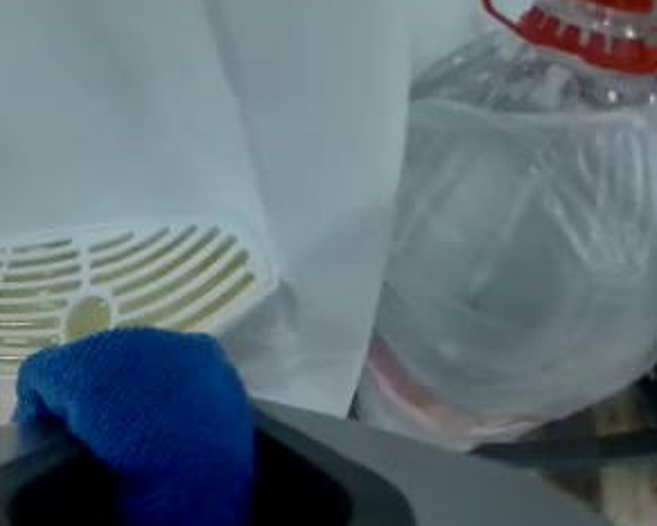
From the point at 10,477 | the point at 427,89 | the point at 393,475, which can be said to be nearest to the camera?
the point at 10,477

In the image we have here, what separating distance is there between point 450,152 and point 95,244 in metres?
0.17

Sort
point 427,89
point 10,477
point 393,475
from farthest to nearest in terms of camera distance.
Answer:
point 427,89 → point 393,475 → point 10,477

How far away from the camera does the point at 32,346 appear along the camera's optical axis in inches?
3.45

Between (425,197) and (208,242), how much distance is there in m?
0.13

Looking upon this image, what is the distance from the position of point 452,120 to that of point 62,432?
20.1cm

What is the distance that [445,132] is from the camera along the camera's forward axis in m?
0.18

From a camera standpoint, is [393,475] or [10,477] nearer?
[10,477]

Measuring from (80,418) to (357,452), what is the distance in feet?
0.21

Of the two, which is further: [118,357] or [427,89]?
[427,89]

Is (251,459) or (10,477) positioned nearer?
(10,477)

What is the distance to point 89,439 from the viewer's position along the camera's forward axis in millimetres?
58

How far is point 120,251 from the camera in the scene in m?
0.10

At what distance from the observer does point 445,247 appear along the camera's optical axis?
19.3 cm

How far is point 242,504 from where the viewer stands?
7.2 centimetres

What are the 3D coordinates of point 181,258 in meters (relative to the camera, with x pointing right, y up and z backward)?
(-0.046, 0.001, -0.103)

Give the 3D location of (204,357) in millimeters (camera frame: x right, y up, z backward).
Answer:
(-28, -23, -77)

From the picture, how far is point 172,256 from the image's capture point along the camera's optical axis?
0.10 metres

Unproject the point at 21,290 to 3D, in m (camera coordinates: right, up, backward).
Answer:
(-0.116, -0.014, -0.096)

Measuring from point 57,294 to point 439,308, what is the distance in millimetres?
196

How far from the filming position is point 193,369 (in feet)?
0.24

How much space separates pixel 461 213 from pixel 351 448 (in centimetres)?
13.5

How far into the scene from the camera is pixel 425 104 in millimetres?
187
